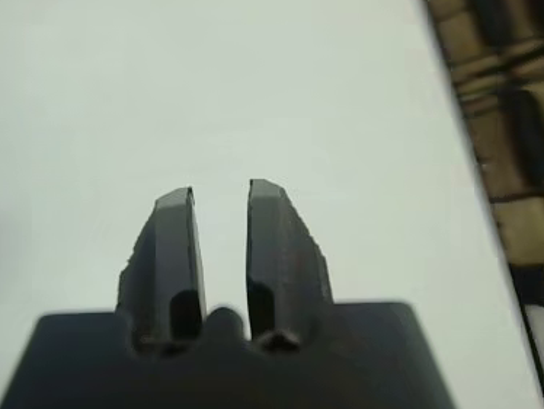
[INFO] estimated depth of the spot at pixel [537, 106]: 2355 millimetres.
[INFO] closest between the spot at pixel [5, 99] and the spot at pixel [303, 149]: The spot at pixel [5, 99].
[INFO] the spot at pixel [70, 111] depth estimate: 194 millimetres.
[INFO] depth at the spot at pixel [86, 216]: 188 millimetres.
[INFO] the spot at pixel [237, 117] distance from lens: 272 millimetres.
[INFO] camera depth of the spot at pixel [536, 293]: 2464 millimetres.
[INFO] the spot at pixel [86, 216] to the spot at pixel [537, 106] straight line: 2653 millimetres.
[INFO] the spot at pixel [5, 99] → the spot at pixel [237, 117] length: 134 millimetres.
